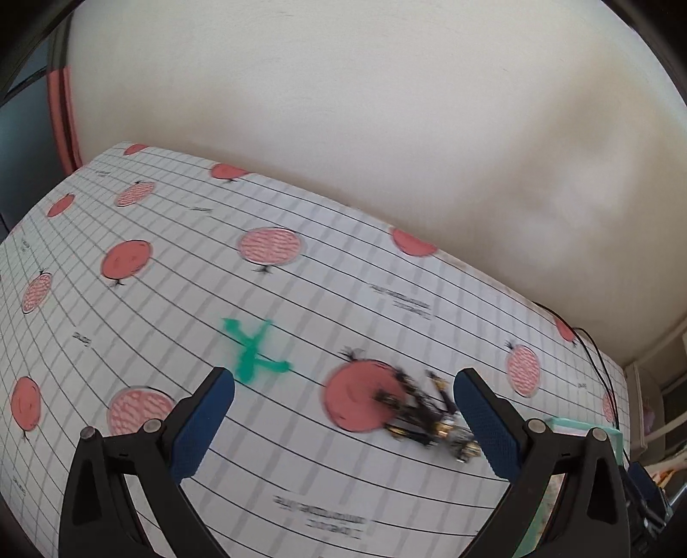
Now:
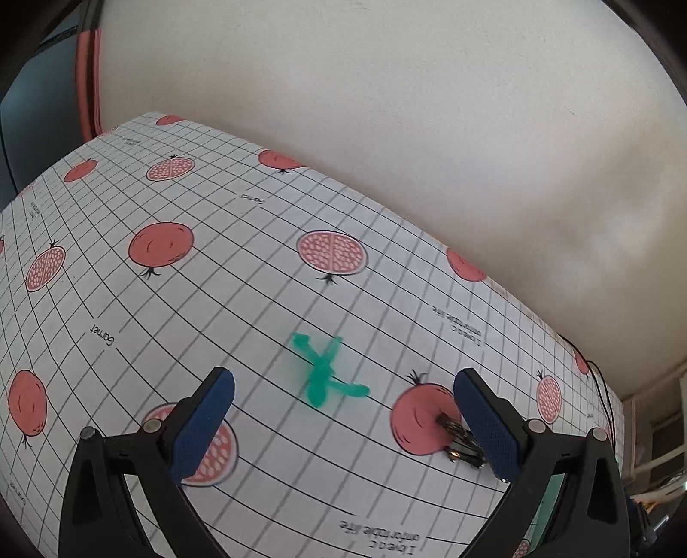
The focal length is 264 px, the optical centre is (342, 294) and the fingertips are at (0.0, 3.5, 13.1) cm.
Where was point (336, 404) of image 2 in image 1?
[265, 381]
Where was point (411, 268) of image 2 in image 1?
[349, 251]
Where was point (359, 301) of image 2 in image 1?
[292, 286]
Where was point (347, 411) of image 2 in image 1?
[276, 387]
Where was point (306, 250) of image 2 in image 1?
[245, 247]
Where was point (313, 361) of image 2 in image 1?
[244, 343]
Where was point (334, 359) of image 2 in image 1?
[263, 339]
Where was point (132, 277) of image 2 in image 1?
[104, 289]
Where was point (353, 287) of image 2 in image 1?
[287, 274]
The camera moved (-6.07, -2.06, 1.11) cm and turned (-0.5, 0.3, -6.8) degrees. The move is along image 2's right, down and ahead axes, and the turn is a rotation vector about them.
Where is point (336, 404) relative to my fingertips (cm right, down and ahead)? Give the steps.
Match in image 1: (265, 381)
Lens distortion: too large to triangulate
Depth by eye ~ 17.3 cm
Right of the camera ~ -0.4 cm
Down from the camera ~ 7.8 cm
From the fingertips = (right, down, depth) - fingertips = (-0.4, 7.8, 17.3) - (0.0, 3.5, 13.1) = (-0.4, 4.3, 4.2) cm
Is that point where the fingertips would close? no
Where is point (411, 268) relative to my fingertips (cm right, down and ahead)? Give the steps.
Match in image 1: (349, 251)
Lens distortion: small
Corrected for the turn = (349, 251) rotated by (0.5, -0.3, 6.8) degrees = (353, 250)
Parallax in x = 353 - 411 = -58 px
Pixels from centre = 353 - 342 = 11 px
Depth = (focal length * move right - pixels from centre * move ahead) / parallax = (264 * (-6.07) - 11 * 1.11) / (-58) = (-1602.48 - 12.21) / (-58) = -1614.69 / (-58) = 27.8 cm
Right of the camera ~ 7.5 cm
Down from the camera ~ -2.7 cm
From the fingertips = (right, down, depth) - fingertips = (7.5, -2.7, 27.8) - (0.0, 3.5, 13.1) = (7.5, -6.2, 14.7) cm
Is that point where the fingertips would close? no
